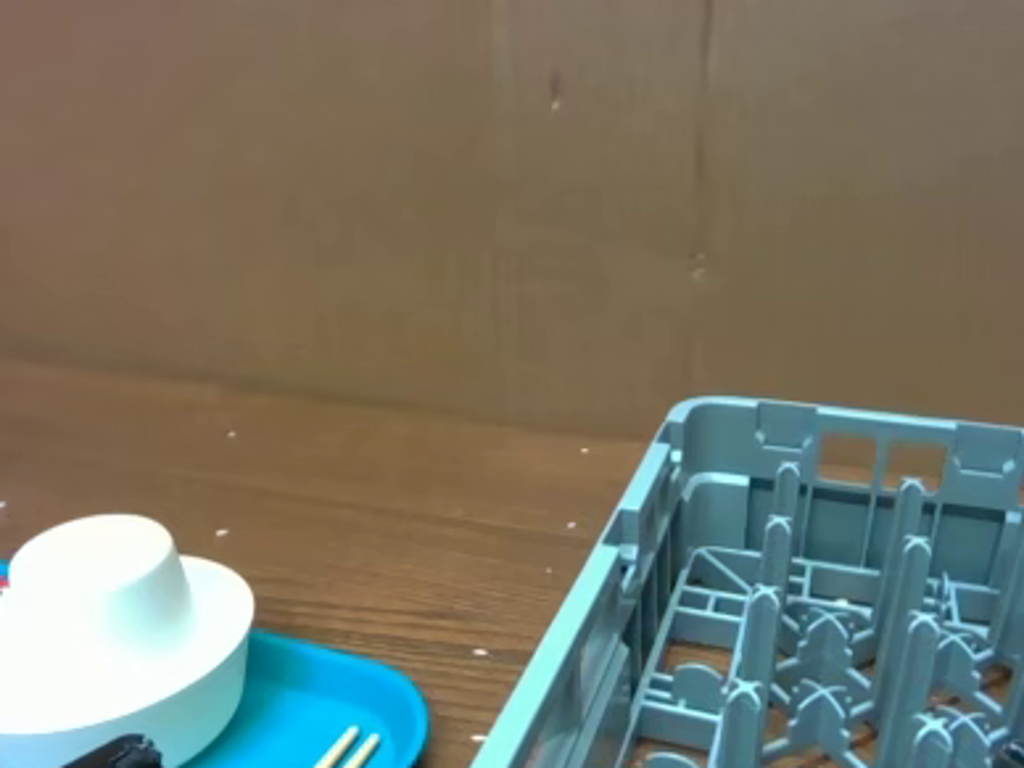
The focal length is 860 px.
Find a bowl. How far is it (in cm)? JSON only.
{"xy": [96, 658], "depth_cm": 31.9}
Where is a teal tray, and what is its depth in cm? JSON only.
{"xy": [320, 690], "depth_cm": 38.7}
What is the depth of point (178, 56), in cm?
64.0
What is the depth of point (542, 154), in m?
0.583
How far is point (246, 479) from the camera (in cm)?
58.9
